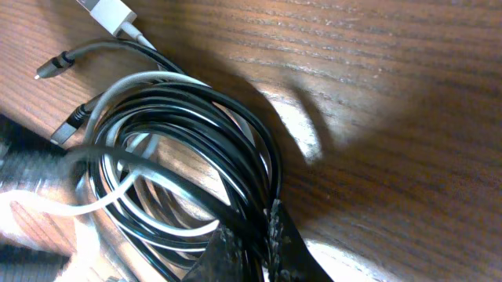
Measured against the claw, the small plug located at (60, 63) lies left.
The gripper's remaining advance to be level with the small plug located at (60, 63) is 7.0 cm.
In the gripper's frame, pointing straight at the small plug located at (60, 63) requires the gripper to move up.
